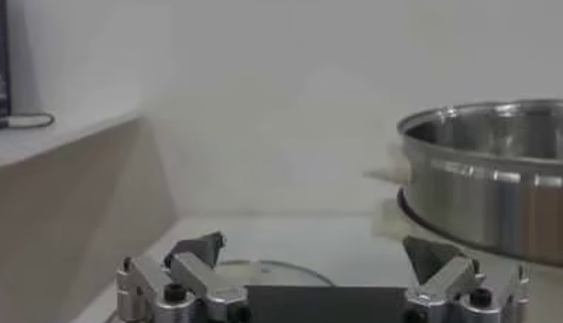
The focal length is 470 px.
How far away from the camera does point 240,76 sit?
0.825 metres

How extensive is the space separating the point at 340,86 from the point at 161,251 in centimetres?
40.0

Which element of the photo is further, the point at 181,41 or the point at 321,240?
the point at 181,41

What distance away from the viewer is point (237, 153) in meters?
0.857

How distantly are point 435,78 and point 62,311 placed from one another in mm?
900

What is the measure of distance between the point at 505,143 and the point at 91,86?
739 millimetres

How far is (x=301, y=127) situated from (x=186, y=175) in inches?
9.49

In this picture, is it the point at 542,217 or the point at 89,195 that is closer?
the point at 542,217

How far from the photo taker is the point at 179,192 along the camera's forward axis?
900 millimetres

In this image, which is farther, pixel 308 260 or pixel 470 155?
pixel 308 260

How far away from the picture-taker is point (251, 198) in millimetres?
869

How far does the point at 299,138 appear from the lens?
32.43 inches

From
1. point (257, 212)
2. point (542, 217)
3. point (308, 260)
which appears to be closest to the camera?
point (542, 217)

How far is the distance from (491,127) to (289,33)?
392mm

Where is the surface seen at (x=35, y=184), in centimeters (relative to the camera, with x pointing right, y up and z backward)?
(-50.2, -4.5, -96.8)

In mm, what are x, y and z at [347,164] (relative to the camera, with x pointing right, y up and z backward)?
(116, -4, -813)

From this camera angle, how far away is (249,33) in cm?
80.4

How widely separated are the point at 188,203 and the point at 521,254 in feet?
2.217

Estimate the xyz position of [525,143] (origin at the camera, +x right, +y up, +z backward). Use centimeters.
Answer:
(28.0, 2.1, -52.1)

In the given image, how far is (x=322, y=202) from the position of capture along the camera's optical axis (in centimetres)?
83.7

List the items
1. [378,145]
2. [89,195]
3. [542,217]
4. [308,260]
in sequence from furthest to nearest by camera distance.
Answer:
[89,195]
[378,145]
[308,260]
[542,217]

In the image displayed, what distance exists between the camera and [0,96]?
868 mm

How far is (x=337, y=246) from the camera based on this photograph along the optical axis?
714 mm
